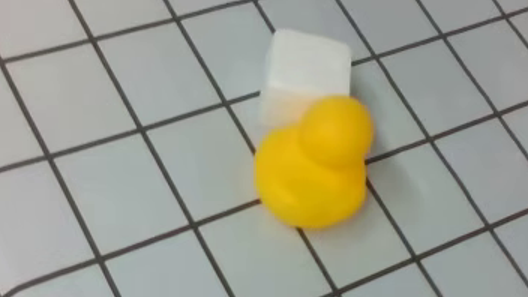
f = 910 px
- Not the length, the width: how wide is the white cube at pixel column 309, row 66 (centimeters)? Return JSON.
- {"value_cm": 3.4}
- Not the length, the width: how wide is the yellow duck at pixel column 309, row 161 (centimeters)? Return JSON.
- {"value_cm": 4.2}
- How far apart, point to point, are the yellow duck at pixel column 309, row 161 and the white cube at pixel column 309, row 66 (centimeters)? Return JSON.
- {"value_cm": 4.4}
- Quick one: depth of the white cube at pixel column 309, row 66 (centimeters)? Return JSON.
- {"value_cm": 36.4}
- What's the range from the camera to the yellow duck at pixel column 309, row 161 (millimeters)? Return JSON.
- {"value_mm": 346}
